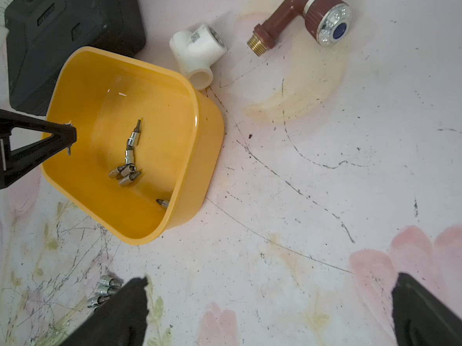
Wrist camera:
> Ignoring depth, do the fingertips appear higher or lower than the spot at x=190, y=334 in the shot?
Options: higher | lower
higher
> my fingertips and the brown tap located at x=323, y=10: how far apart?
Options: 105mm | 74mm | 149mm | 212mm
212mm
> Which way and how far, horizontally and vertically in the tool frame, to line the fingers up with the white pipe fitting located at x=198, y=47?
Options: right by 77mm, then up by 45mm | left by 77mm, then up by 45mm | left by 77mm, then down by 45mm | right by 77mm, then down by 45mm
left by 77mm, then up by 45mm
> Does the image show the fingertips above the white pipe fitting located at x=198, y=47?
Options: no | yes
no
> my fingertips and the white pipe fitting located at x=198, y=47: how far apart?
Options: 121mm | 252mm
252mm
